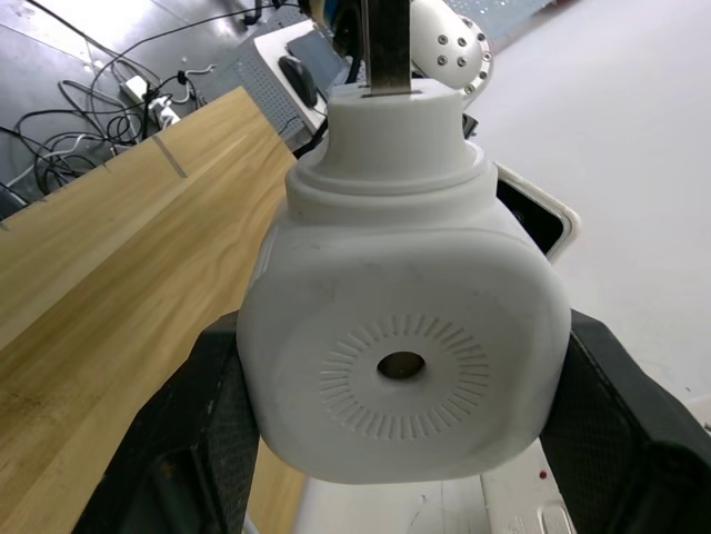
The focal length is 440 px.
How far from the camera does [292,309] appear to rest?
0.229 feet

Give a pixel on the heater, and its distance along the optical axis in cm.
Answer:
(399, 333), 7.5 cm

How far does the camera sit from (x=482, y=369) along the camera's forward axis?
0.077 m

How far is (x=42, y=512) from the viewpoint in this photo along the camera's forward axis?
24.1 cm

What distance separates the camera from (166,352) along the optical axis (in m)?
0.336

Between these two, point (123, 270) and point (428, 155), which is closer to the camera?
point (428, 155)

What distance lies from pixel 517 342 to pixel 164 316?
332 millimetres

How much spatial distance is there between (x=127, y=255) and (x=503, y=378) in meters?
0.334

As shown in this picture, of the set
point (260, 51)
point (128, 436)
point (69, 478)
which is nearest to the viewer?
point (128, 436)

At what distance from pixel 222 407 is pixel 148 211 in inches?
13.94

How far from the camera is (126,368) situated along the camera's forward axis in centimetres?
30.5

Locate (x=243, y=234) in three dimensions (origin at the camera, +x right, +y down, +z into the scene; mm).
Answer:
(-125, -37, 485)

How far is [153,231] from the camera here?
37.2 cm

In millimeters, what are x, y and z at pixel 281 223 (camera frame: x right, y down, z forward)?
(-14, -8, 80)

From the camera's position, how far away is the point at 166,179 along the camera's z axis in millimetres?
410

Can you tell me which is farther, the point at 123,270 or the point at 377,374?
the point at 123,270

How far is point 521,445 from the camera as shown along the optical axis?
0.270 ft

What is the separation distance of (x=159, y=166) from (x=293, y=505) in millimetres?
341
